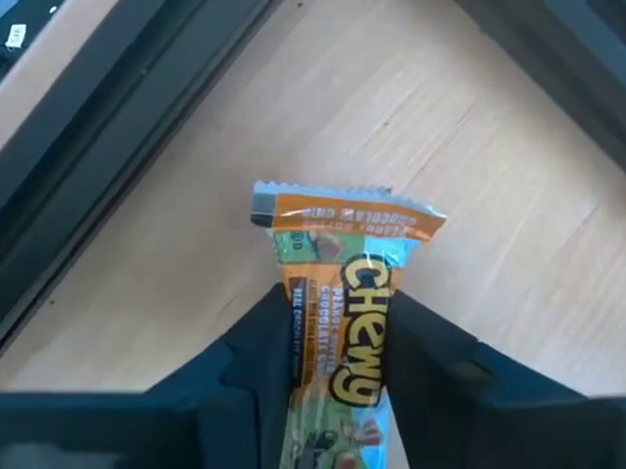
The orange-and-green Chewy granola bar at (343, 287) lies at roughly 3.5 inches from the camera.
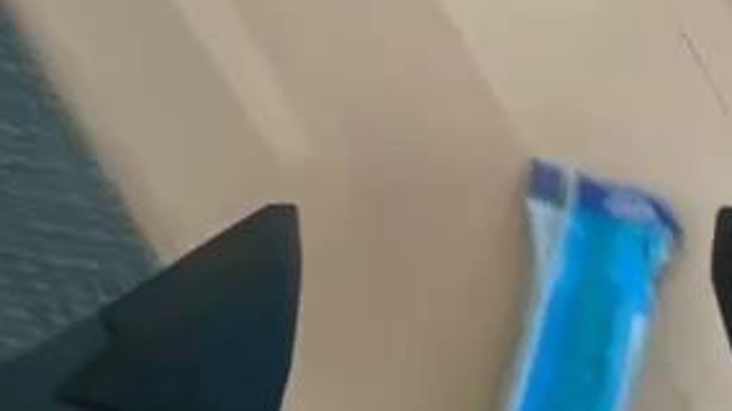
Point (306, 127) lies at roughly 8.6 inches from the camera.
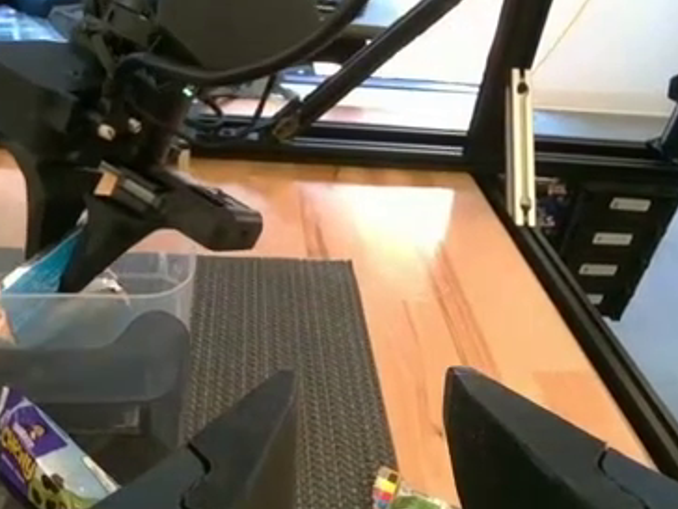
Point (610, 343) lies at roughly 17.4 inches from the camera.
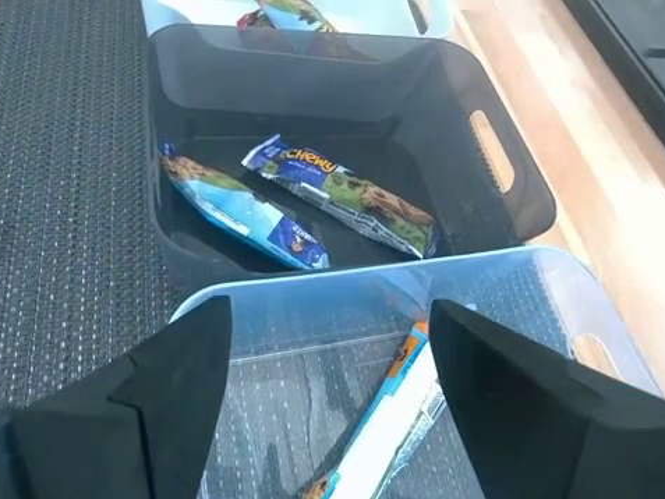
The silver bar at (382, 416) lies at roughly 8.6 inches from the camera.
